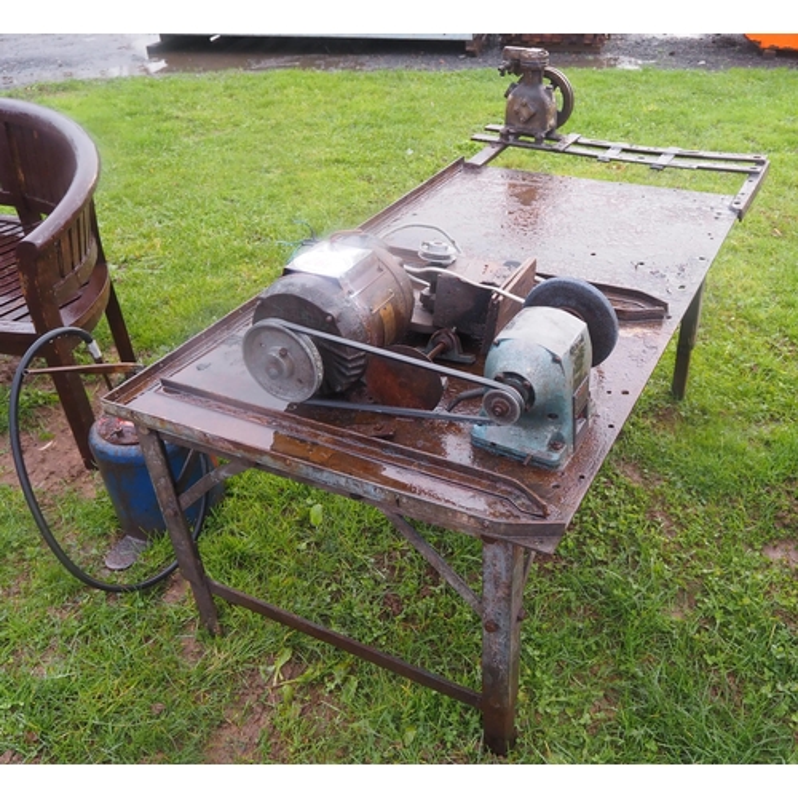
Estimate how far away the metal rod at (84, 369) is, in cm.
171.5
